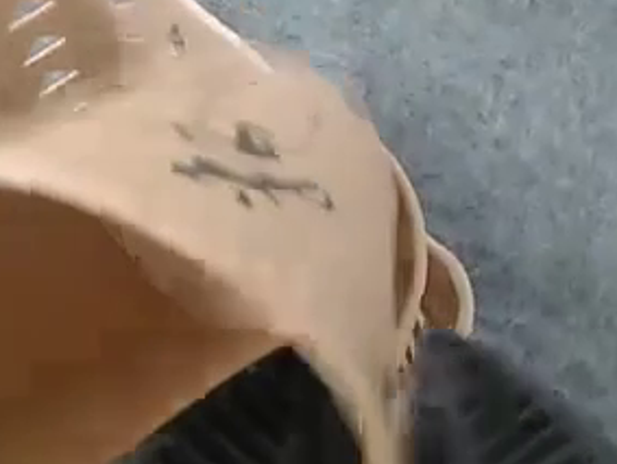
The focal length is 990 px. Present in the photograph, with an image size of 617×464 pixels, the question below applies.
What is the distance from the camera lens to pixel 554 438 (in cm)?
10.4

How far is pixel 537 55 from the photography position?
42.7 cm

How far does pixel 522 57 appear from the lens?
0.427 meters

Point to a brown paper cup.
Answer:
(3, 364)

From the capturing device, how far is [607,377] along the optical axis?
0.368 m

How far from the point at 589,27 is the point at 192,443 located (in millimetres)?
374

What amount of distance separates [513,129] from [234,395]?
1.050 ft

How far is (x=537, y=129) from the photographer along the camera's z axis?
0.412m

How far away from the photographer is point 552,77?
42.3 centimetres

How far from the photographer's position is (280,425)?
0.366 ft

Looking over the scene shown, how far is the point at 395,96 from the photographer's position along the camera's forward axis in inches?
16.46

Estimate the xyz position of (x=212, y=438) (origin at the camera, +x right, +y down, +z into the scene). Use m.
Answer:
(-0.010, 0.021, 0.106)

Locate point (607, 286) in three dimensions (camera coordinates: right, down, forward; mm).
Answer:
(117, 22, 383)
